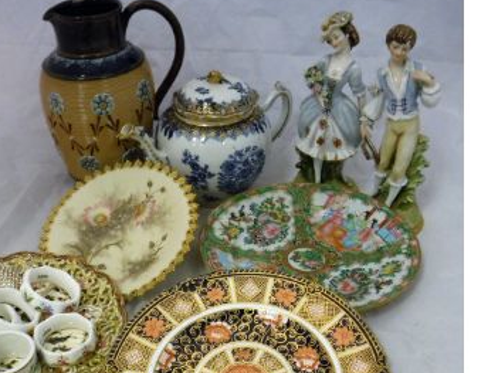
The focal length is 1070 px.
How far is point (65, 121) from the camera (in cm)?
121.8
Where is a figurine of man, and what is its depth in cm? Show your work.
Location: (399, 109)
Opposite edges: (389, 204), (407, 26)
Size in pixels = sqrt((407 - 389)**2 + (204 - 26)**2) = 179 px
Real size ~ 18.3 cm
Distance = focal length * real size / size in pixels = 1070 * 18.3 / 179 = 109.4 cm
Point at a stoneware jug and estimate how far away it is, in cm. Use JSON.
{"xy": [100, 80], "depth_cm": 118.1}
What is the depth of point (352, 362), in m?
0.99
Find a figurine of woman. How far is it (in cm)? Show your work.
Location: (332, 105)
Opposite edges: (322, 180), (344, 12)
Size in pixels = sqrt((344 - 322)**2 + (180 - 12)**2) = 169 px
Real size ~ 18.1 cm
Distance = focal length * real size / size in pixels = 1070 * 18.1 / 169 = 114.6 cm
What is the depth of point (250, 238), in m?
1.18
